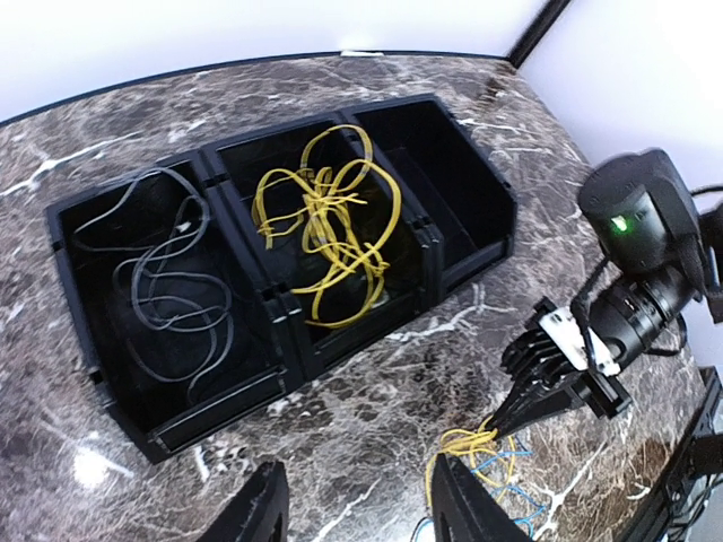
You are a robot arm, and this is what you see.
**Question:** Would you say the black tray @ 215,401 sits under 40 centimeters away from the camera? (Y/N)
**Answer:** Y

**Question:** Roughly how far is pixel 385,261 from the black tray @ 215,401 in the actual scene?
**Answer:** 17.4 centimeters

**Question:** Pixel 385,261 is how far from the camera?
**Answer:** 32.0 centimeters

